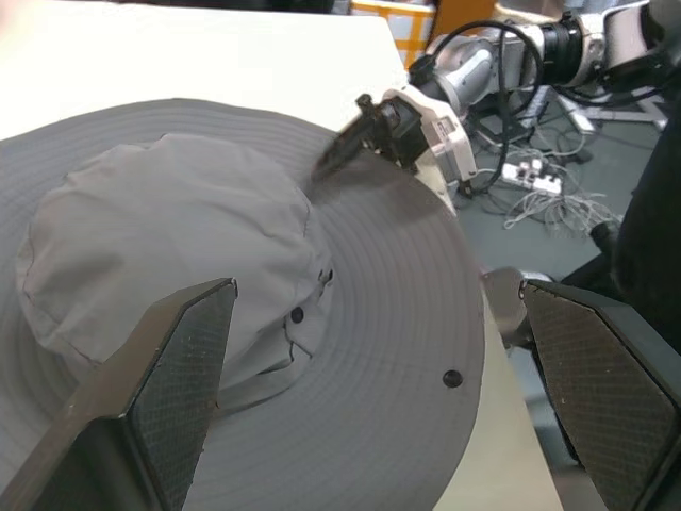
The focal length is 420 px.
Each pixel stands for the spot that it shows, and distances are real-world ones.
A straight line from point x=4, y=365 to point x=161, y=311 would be 0.187 m long.
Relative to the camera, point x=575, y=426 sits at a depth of 0.081 m.
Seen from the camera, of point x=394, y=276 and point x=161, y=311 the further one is point x=394, y=276.
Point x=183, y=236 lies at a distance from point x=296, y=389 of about 0.098 m.
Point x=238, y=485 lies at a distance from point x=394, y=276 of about 0.153 m.
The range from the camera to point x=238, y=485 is 0.183 m.
